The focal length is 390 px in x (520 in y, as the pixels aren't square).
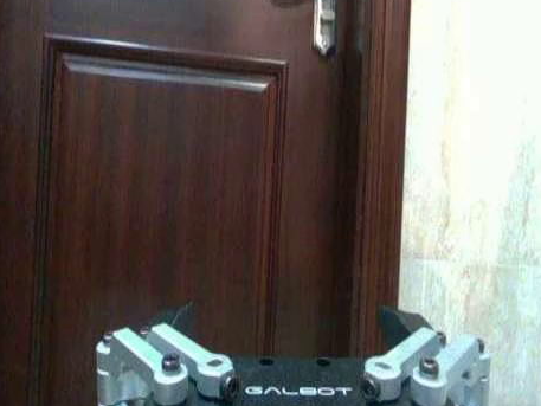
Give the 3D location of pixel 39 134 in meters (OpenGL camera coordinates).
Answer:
(-0.425, 0.095, -0.696)

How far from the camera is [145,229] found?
28.61 inches

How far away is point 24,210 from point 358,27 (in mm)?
667

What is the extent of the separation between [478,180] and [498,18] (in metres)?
0.230

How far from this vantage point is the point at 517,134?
2.326ft

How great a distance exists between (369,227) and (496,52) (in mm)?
349

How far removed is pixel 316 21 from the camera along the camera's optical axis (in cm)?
74.7

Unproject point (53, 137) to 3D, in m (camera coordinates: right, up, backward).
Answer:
(-0.400, 0.091, -0.700)

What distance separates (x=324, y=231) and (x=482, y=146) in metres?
0.312

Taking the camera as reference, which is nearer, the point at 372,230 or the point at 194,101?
the point at 372,230

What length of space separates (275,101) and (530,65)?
0.483m

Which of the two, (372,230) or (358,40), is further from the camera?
(358,40)

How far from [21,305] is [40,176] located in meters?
0.181

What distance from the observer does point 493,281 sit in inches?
27.67

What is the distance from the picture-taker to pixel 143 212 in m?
0.726

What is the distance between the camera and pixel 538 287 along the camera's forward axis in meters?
0.715

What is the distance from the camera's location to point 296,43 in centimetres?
75.2

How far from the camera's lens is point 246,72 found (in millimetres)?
743

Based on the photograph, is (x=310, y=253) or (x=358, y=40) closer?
(x=358, y=40)

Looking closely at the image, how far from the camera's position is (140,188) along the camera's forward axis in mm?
724

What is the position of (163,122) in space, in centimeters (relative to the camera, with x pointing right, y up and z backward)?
(-20.2, 11.6, -72.6)
